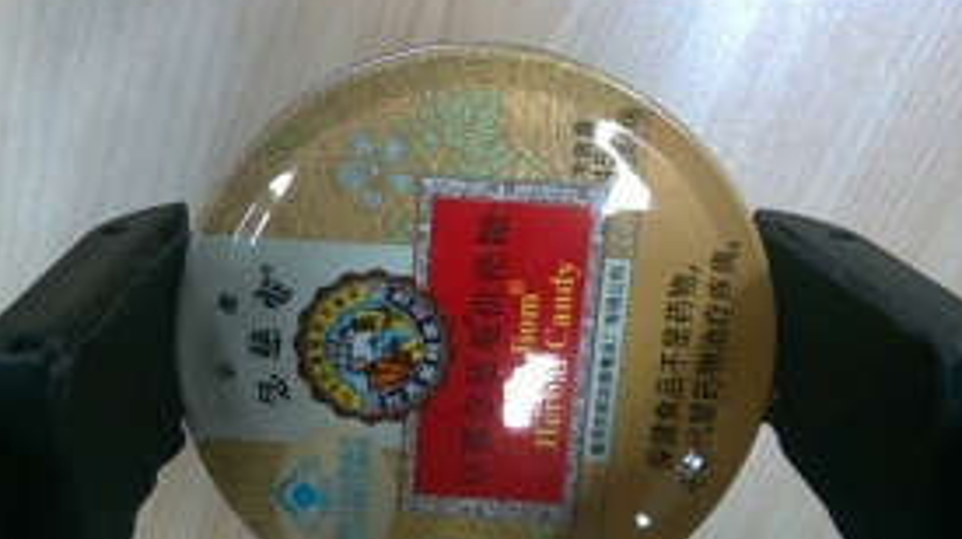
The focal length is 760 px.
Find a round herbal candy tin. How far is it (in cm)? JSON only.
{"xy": [481, 327], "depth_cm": 8.5}
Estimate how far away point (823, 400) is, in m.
0.081
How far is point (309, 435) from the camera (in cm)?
8.9
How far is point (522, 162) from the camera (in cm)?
8.2
